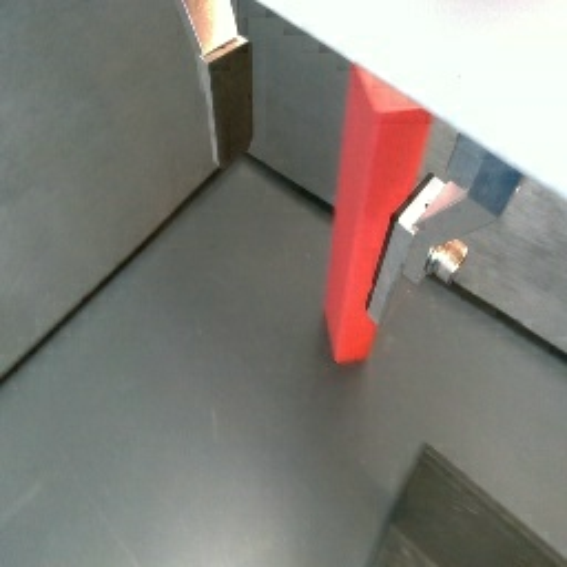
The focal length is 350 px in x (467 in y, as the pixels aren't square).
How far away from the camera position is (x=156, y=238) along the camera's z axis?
1.041 ft

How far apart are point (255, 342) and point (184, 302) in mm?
66

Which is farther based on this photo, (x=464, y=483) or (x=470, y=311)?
(x=470, y=311)

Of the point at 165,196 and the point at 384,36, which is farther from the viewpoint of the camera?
the point at 165,196

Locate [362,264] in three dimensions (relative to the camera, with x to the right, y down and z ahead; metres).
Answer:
(0.047, -0.009, 0.190)

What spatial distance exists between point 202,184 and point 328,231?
5.25 inches

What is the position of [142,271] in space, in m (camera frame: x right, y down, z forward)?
(-0.115, -0.009, 0.299)

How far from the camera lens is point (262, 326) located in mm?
270

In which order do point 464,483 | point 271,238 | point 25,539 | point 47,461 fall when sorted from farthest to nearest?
1. point 271,238
2. point 47,461
3. point 25,539
4. point 464,483

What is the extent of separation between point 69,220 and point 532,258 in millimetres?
351

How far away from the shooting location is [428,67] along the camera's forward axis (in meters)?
0.069

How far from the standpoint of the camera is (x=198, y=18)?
11.7 cm

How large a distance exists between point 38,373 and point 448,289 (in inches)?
12.68

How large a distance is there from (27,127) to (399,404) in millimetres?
308

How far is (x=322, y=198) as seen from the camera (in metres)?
0.327

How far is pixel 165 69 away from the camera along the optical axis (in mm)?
318

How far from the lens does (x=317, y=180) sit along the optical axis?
32.9cm

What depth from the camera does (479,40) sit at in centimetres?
6.4

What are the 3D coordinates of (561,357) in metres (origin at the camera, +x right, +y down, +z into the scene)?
(0.209, 0.040, 0.252)

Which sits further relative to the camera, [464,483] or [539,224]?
[539,224]

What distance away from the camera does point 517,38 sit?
61mm

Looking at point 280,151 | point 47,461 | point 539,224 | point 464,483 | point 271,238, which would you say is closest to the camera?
point 464,483

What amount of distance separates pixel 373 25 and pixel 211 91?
67 mm
